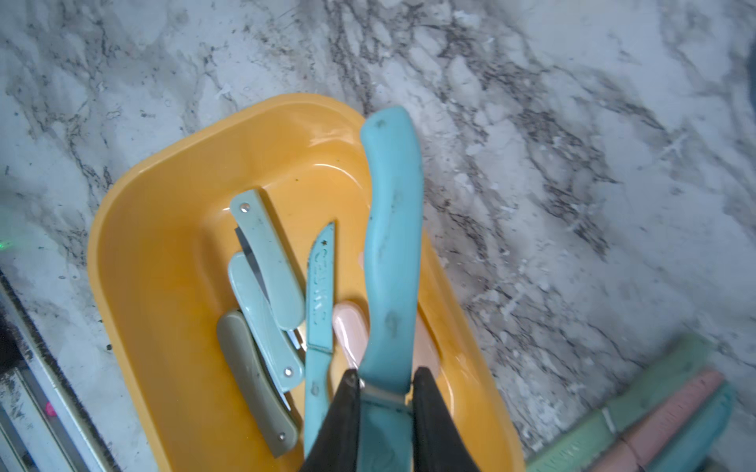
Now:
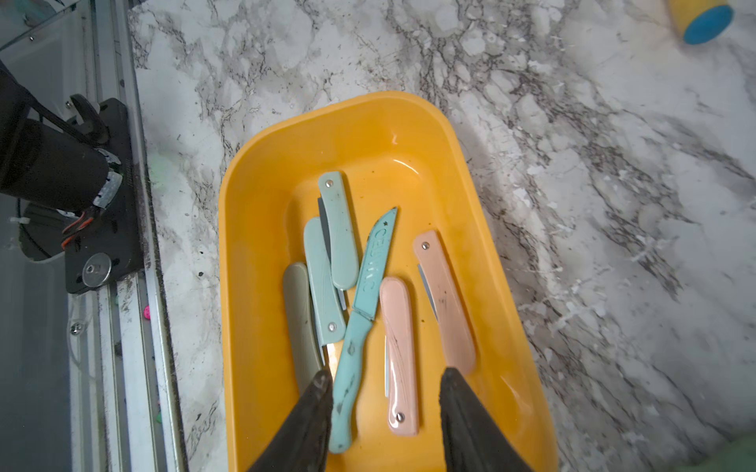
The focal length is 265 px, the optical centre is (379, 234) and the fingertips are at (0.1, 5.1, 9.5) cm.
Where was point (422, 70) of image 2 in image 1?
[331, 34]
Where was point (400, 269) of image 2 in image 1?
[351, 290]
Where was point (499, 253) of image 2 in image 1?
[448, 250]
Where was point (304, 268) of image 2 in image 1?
[240, 316]
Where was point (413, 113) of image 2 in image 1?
[327, 114]
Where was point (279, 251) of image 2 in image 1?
[202, 303]
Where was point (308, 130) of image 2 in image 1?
[202, 152]
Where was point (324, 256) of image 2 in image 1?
[260, 297]
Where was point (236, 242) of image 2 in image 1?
[136, 310]
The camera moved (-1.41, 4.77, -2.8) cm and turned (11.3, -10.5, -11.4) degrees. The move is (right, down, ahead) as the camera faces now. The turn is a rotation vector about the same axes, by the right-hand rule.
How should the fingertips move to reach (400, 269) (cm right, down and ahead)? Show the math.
Match in image 1: (351, 290)
Lens distortion: small
Corrected for the turn = (351, 290) rotated by (-11.3, 10.5, 11.4) degrees = (383, 345)
Disparity in y = 345 - 269 = 76 px
Pixels from centre = 345 - 234 = 111 px
Depth = (focal length × move down - pixels from centre × move ahead) / disparity = (265 × 4.77 - 111 × (-2.8)) / 76 = (1264.05 - (-310.8)) / 76 = 1574.85 / 76 = 20.7 cm
Right of the camera ≈ 1.6 cm
Down from the camera ≈ 2.5 cm
From the fingertips = (right, down, depth) - fingertips = (1.6, 2.5, 20.7) - (0.1, 5.1, 9.5) = (1.5, -2.6, 11.2) cm
Between the fingers? no
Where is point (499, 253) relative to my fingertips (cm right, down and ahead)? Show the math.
Match in image 1: (448, 250)
Lens distortion: small
Corrected for the turn = (448, 250) rotated by (-11.3, 10.5, 11.4) degrees = (496, 327)
Disparity in y = 327 - 253 = 74 px
Pixels from centre = 327 - 234 = 93 px
Depth = (focal length × move down - pixels from centre × move ahead) / disparity = (265 × 4.77 - 93 × (-2.8)) / 74 = (1264.05 - (-260.4)) / 74 = 1524.45 / 74 = 20.6 cm
Right of the camera = (x - centre x) × depth / focal length = (499 - 379) × 20.6 / 265 = 9.3 cm
Down from the camera = (y - centre y) × depth / focal length = (253 - 234) × 20.6 / 265 = 1.5 cm
From the fingertips = (right, down, depth) - fingertips = (9.3, 1.5, 20.6) - (0.1, 5.1, 9.5) = (9.2, -3.6, 11.1) cm
Between the fingers? no
